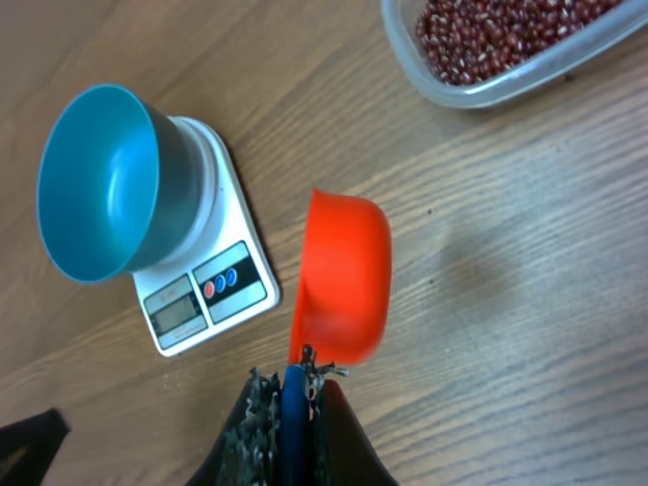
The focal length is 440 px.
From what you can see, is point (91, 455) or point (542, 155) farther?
point (91, 455)

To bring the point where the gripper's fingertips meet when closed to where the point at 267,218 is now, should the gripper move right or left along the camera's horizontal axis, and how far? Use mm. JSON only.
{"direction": "left", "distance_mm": 47}

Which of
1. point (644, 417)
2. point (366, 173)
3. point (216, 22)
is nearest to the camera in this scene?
point (644, 417)

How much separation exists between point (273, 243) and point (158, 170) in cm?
11.8

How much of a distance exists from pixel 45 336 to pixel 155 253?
31.9 centimetres

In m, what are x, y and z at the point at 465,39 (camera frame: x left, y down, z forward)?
(-0.091, -0.132, 0.285)

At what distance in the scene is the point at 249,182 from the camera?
16.03 inches

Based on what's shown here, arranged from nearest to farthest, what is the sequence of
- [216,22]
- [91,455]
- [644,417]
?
[644,417] < [216,22] < [91,455]

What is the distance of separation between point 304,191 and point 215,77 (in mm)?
165

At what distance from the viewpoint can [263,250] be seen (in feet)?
1.292

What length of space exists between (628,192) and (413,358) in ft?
0.569

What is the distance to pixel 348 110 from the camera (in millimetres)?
364

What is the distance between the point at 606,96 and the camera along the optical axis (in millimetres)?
278

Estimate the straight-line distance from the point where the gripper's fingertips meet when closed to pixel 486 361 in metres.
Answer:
0.240

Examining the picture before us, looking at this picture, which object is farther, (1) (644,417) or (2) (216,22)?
(2) (216,22)

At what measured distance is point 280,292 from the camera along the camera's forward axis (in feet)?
1.253

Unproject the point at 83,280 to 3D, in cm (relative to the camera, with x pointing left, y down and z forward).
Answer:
(19.9, 3.1, 35.4)

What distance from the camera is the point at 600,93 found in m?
0.280

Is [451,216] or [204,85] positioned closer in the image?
[451,216]

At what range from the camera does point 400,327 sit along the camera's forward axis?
0.330 m

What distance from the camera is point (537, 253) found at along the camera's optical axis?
29.0 centimetres

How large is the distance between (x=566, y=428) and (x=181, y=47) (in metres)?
0.484

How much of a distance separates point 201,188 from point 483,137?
23.0 cm

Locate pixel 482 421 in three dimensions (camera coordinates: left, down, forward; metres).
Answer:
(-0.107, 0.121, 0.299)

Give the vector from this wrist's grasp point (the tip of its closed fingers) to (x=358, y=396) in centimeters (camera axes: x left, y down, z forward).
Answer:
(-3.0, 8.5, 24.7)

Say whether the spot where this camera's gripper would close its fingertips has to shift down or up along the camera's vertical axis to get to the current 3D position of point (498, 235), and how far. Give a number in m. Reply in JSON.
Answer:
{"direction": "up", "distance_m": 0.039}

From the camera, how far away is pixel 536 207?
292mm
